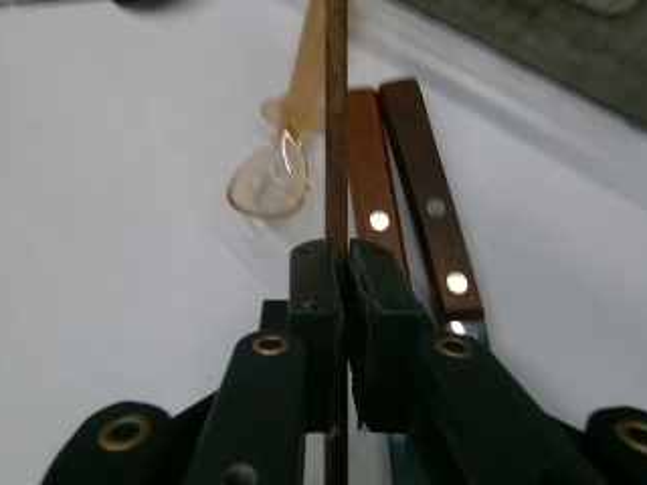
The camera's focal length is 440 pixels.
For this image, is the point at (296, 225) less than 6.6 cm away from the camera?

No

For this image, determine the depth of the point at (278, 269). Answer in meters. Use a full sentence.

The point at (278, 269) appears at a camera distance of 0.147 m.

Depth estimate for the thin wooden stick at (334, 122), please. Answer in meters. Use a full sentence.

From the lens, the thin wooden stick at (334, 122) is about 0.097 m away.

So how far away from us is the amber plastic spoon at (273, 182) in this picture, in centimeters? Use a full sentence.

The distance from the camera to the amber plastic spoon at (273, 182) is 16.1 cm.

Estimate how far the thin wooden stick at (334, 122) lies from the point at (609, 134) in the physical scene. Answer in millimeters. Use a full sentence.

Taking depth into account, the point at (609, 134) and the thin wooden stick at (334, 122) are 125 mm apart.

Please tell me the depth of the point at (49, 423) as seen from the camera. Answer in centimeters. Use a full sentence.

From where the picture was taken, the point at (49, 423) is about 12.7 cm away.

